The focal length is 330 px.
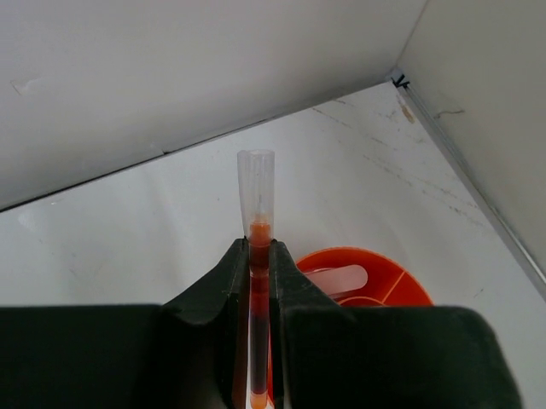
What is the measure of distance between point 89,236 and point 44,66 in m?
0.167

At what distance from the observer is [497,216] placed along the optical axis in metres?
0.426

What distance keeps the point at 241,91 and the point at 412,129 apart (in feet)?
0.755

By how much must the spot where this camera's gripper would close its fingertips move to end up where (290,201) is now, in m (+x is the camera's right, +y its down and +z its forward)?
(0.023, -0.025, 0.239)

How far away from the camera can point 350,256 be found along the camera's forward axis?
28.6cm

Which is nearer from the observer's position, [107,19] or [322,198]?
[107,19]

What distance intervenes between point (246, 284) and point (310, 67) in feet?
1.279

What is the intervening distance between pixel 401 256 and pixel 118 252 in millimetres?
309

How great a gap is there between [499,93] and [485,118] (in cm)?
3.4

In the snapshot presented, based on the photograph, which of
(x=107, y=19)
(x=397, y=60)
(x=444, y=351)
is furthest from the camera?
(x=397, y=60)

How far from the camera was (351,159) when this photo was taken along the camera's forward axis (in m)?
0.417

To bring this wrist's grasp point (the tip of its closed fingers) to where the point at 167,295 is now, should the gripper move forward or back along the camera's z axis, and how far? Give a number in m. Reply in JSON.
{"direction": "forward", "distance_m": 0.188}

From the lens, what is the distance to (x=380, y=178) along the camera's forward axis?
411mm

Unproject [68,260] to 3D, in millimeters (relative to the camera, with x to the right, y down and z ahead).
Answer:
(-213, 53, 340)

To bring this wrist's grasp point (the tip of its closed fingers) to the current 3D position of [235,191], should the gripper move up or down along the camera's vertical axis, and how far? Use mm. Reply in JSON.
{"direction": "up", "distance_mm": 37}

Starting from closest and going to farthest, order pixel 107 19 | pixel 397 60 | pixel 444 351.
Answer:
pixel 444 351 → pixel 107 19 → pixel 397 60

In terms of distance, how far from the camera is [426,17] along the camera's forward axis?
1.393 feet

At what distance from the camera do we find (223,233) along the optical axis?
1.202ft

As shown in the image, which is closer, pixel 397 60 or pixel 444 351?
pixel 444 351

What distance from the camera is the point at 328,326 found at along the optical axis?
0.033 m

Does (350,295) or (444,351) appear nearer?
(444,351)

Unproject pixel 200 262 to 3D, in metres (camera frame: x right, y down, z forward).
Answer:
(-0.079, 0.057, 0.352)

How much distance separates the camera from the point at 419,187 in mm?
413

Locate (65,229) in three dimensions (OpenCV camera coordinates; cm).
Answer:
(-22.3, 2.2, 35.1)

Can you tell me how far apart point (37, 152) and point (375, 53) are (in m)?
0.438

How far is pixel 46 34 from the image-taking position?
257 mm

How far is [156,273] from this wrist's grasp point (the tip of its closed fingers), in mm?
233
